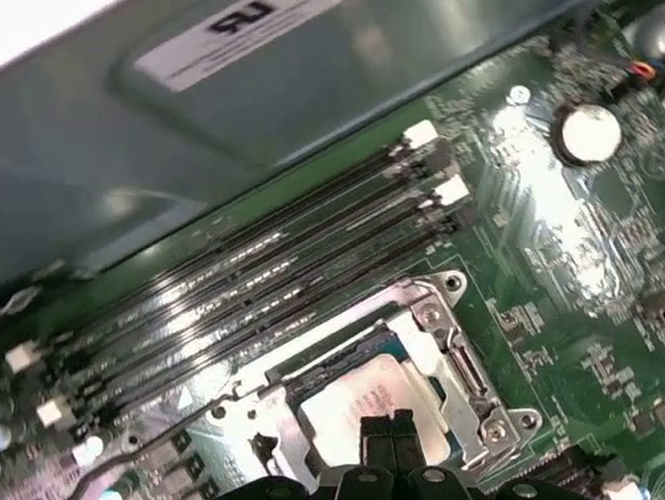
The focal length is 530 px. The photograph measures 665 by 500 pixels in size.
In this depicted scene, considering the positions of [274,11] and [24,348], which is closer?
[274,11]

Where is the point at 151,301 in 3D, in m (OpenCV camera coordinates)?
(-0.063, 0.018, 0.187)

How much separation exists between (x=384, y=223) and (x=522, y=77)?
0.071m

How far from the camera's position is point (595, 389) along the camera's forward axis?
7.20 inches

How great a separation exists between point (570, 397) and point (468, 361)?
41 mm

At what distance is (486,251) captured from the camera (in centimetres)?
18.3

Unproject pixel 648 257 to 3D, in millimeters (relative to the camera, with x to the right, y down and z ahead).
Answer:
(112, 3, 180)

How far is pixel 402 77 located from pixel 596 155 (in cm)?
7.5

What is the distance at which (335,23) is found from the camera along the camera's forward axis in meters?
0.089

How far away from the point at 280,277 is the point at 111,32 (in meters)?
0.129

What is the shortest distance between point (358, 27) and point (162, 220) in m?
0.106

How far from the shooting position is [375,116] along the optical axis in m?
0.177

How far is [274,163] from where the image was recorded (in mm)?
176

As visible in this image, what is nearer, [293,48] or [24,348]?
[293,48]

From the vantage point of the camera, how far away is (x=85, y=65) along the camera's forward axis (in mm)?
65

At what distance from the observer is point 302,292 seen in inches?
7.28

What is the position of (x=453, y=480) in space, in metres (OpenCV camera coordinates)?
(0.025, 0.047, 0.108)

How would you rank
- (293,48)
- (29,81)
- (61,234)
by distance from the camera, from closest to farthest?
1. (29,81)
2. (293,48)
3. (61,234)

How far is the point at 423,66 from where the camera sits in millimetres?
153

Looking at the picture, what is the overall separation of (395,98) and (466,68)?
0.029 m

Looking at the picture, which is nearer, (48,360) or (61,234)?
(61,234)

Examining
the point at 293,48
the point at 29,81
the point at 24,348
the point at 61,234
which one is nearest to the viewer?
the point at 29,81

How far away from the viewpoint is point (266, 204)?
184 mm
